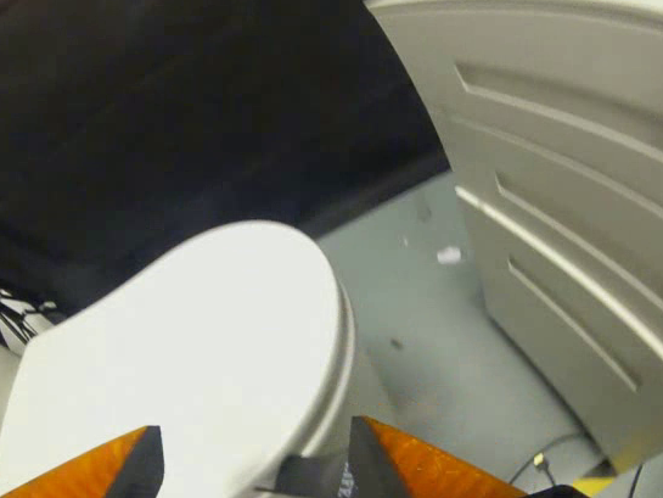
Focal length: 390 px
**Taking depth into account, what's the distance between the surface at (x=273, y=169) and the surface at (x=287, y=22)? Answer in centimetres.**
Roughly 49.8 cm.

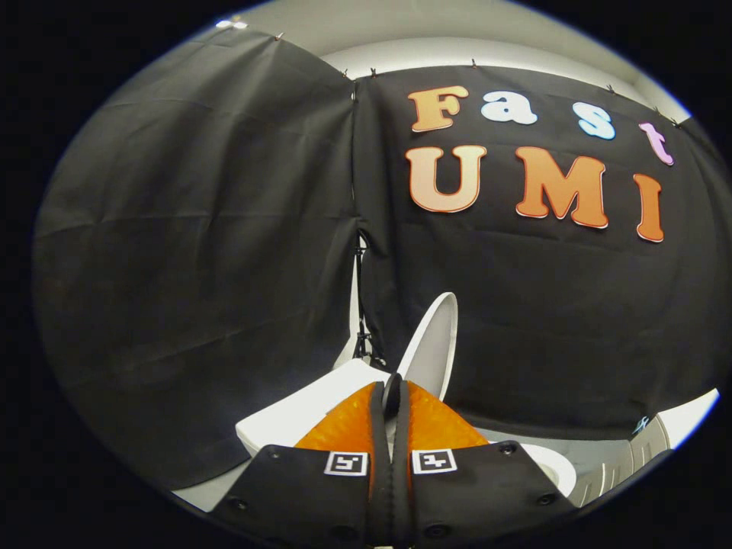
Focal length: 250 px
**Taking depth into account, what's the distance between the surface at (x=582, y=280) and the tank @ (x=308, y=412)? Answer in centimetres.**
Roughly 113.6 cm.

